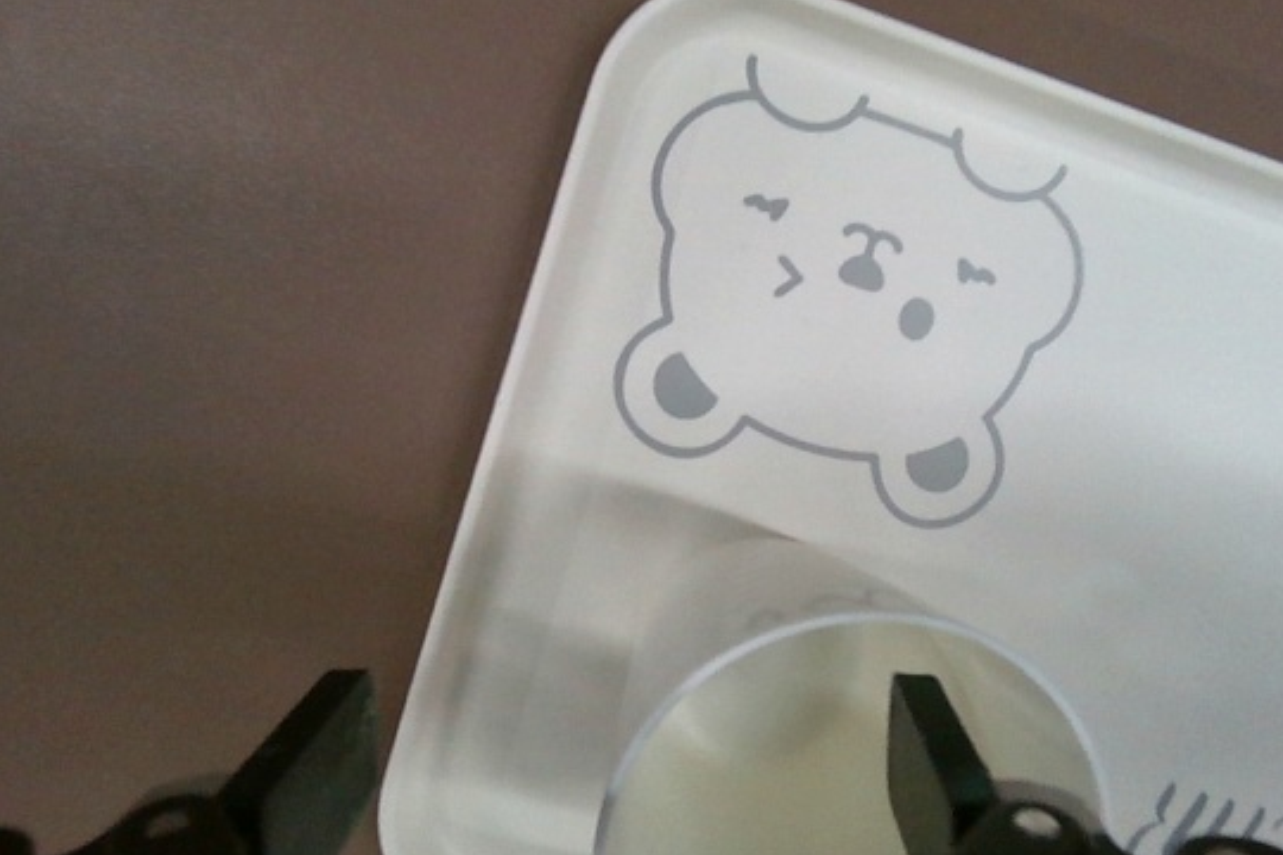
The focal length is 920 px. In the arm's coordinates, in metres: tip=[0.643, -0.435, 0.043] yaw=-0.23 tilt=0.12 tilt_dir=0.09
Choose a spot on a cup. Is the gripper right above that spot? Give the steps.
Cup: at (825, 796)
Where the gripper would land: (627, 693)
Offset right in the image: about 0.042 m
Offset up in the image: about -0.028 m
Image right, in the arm's axes = (cos(yaw), sin(yaw)) = (cos(-0.23), sin(-0.23)) = (0.974, -0.228)
Image up, in the arm's axes = (-sin(yaw), cos(yaw)) = (0.228, 0.974)
Move = offset right * image right + offset up * image up = 0.042 * (0.974, -0.228) + (-0.028) * (0.228, 0.974) = (0.035, -0.037) m
Goal = tip + move = (0.643, -0.435) + (0.035, -0.037) = (0.678, -0.472) m
Length of the move = sqrt(0.035^2 + (-0.037)^2) = 0.051 m
Lined up (within 0.02 m)? 0.051 >= 0.02, so no
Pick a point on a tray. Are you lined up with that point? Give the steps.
Tray: at (1205, 395)
Where the gripper would land: (627, 693)
Offset right in the image: about 0.141 m
Offset up in the image: about 0.054 m
Image right, in the arm's axes = (cos(yaw), sin(yaw)) = (cos(-0.23), sin(-0.23)) = (0.974, -0.228)
Image up, in the arm's axes = (-sin(yaw), cos(yaw)) = (0.228, 0.974)
Move = offset right * image right + offset up * image up = 0.141 * (0.974, -0.228) + 0.054 * (0.228, 0.974) = (0.150, 0.020) m
Goal = tip + move = (0.643, -0.435) + (0.150, 0.020) = (0.793, -0.415) m
Length of the move = sqrt(0.150^2 + 0.020^2) = 0.151 m
Lined up (within 0.02 m)? 0.151 >= 0.02, so no
